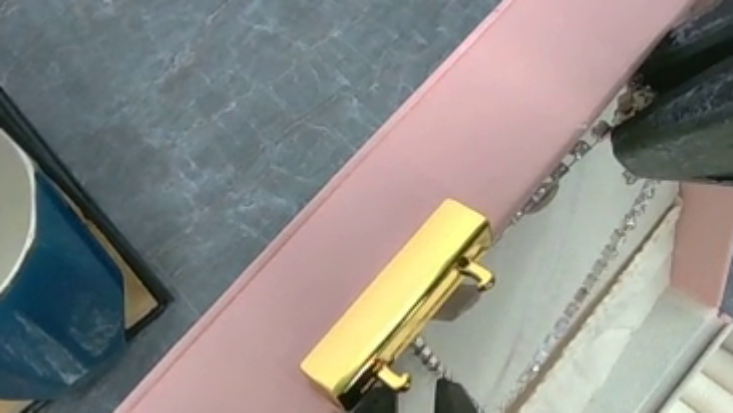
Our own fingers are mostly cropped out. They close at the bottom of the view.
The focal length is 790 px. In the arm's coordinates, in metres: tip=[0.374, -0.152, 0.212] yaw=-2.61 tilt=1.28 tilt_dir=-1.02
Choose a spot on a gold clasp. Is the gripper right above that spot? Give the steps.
Gold clasp: pixel (431, 267)
Going straight down, the gripper lands at: (413, 403)
Offset right in the image ≈ 0.006 m
Offset up in the image ≈ 0.006 m
Image right, in the arm's axes = (cos(yaw), sin(yaw)) = (cos(-2.61), sin(-2.61)) = (-0.862, -0.507)
Image up, in the arm's axes = (-sin(yaw), cos(yaw)) = (0.507, -0.862)
Move = offset right * image right + offset up * image up = 0.006 * (-0.862, -0.507) + 0.006 * (0.507, -0.862) = (-0.002, -0.008) m
Goal = tip + move = (0.374, -0.152) + (-0.002, -0.008) = (0.372, -0.160) m
Distance to move = sqrt((-0.002)^2 + (-0.008)^2) = 0.008 m
Lined up (within 0.02 m)? 0.008 < 0.02, so yes
